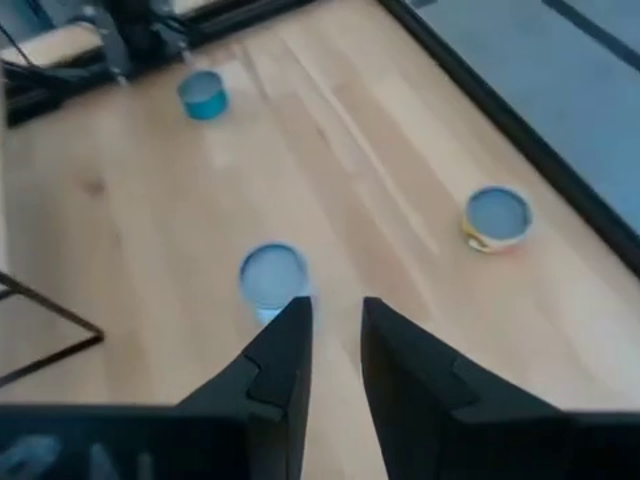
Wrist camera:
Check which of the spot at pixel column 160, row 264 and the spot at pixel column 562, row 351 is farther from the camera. The spot at pixel column 160, row 264 sits farther back.
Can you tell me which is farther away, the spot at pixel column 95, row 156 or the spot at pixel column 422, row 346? The spot at pixel column 95, row 156 is further.
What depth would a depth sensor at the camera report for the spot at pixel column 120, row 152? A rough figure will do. About 58 cm.
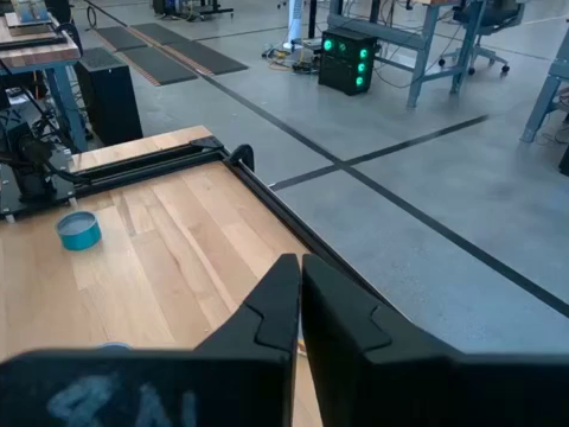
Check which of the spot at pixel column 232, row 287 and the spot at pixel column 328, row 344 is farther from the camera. The spot at pixel column 232, row 287 sits farther back.
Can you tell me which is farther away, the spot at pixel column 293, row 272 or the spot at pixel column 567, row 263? The spot at pixel column 567, row 263 is further.
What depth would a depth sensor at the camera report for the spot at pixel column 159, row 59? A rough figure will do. About 451 cm.
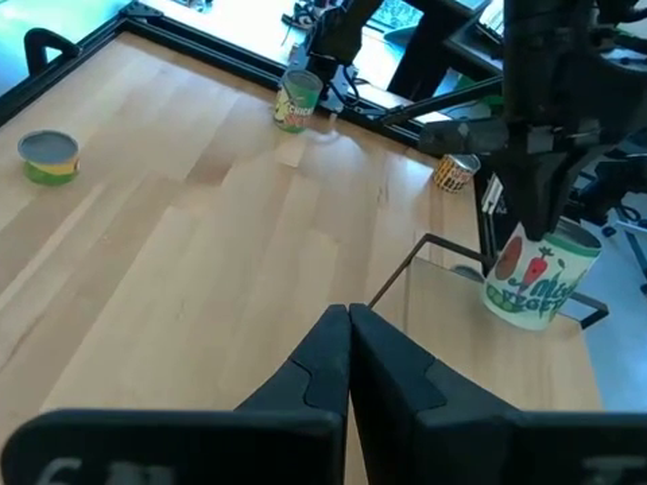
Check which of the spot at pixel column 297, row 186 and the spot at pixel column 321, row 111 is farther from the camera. The spot at pixel column 321, row 111 sits farther back.
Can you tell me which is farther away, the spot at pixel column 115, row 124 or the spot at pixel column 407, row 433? The spot at pixel column 115, row 124 is further.
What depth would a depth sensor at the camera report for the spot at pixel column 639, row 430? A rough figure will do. About 4 cm.
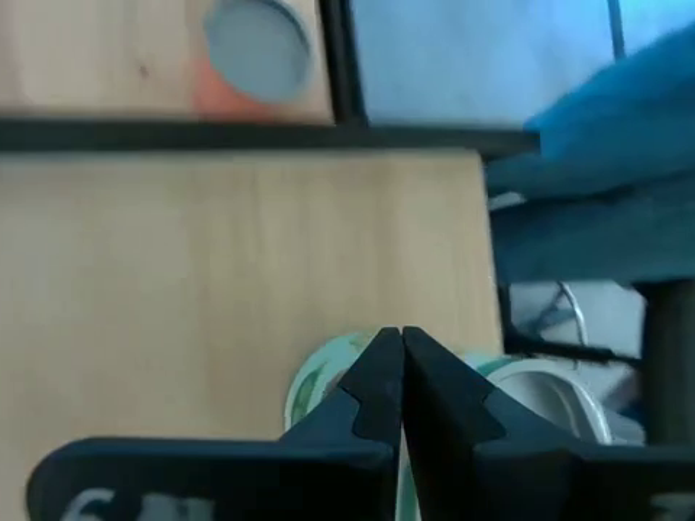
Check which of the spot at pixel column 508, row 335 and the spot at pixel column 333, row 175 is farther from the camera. The spot at pixel column 508, row 335 sits farther back.
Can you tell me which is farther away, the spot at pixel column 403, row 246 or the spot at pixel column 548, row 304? The spot at pixel column 548, row 304 is further.
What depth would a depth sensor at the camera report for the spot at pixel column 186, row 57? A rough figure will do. About 31 cm.
